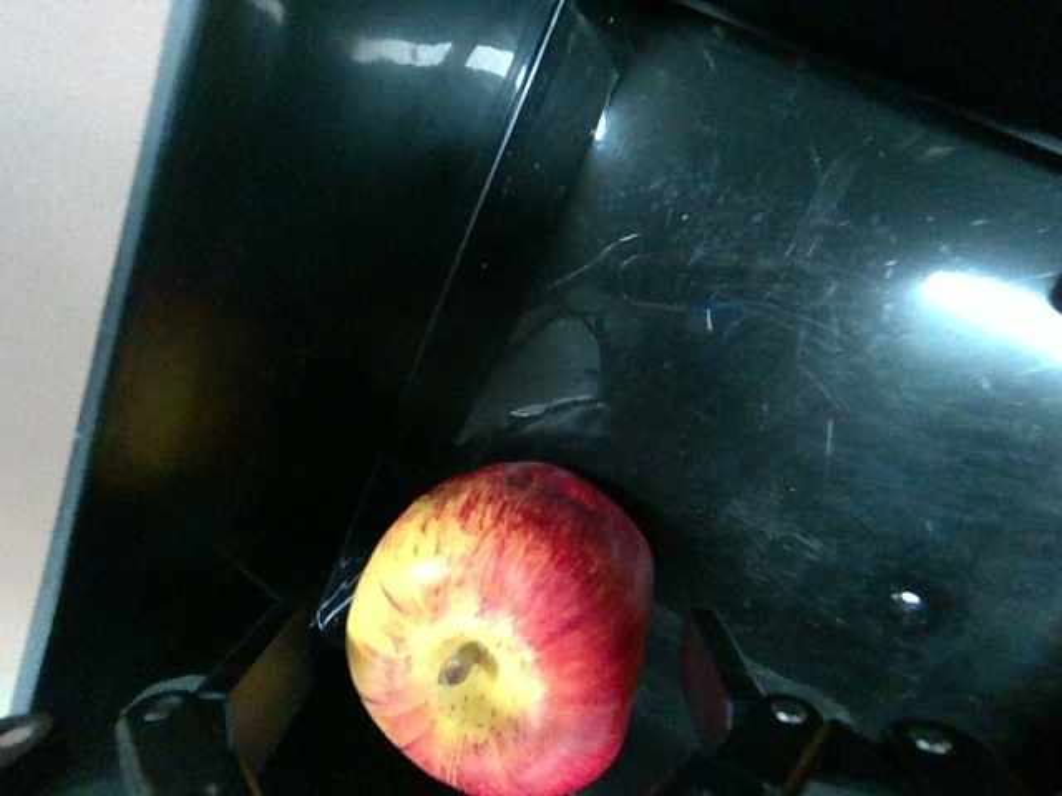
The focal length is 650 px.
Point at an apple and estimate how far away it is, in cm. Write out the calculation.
Position in the image: (500, 614)
Edges: (353, 599), (641, 655)
Apparent size = sqrt((641 - 353)^2 + (655 - 599)^2) = 293 px
Physical size: about 6.2 cm
Depth = focal length * physical size / apparent size = 650 * 6.2 / 293 = 13.8 cm
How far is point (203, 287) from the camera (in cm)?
10.5
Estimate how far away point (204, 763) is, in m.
0.089
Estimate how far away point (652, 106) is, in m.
0.160
